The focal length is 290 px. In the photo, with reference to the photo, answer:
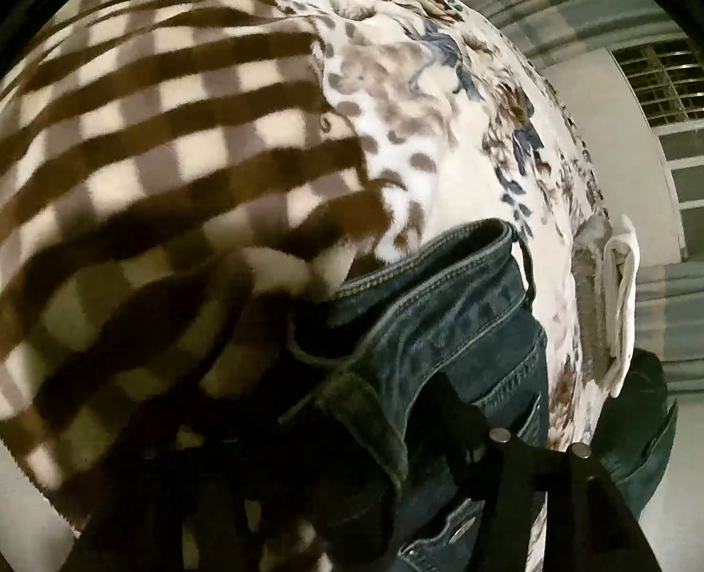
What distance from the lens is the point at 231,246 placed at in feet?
0.247

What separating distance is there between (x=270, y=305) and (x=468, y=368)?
0.090 m

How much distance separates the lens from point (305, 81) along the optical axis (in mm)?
89

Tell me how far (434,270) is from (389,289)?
2.7cm

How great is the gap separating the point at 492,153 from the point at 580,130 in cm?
170.2

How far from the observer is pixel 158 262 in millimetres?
63

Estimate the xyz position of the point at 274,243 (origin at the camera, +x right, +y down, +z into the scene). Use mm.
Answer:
(-23, -13, 84)

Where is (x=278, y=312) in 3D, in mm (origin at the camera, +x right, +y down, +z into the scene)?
(-22, 8, 83)

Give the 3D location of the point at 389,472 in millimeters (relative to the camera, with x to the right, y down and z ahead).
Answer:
(11, 57, 75)

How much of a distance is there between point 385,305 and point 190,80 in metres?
0.104

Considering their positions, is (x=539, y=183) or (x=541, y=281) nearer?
(x=541, y=281)

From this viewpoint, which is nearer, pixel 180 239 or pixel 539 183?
pixel 180 239

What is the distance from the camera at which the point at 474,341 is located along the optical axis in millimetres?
122

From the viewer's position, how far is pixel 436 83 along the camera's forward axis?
0.150 meters

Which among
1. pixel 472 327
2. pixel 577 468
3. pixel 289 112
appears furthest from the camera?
pixel 472 327

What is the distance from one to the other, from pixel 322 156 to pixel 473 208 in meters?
0.099

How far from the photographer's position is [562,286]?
0.270 m

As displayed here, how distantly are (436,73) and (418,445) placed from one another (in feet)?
0.714

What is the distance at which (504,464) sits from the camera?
2.27 inches

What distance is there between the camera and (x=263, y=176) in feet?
0.259

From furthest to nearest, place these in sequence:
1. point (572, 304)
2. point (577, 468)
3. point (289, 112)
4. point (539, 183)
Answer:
1. point (572, 304)
2. point (539, 183)
3. point (289, 112)
4. point (577, 468)

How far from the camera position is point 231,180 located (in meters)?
0.073

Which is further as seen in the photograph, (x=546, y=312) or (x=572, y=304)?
(x=572, y=304)
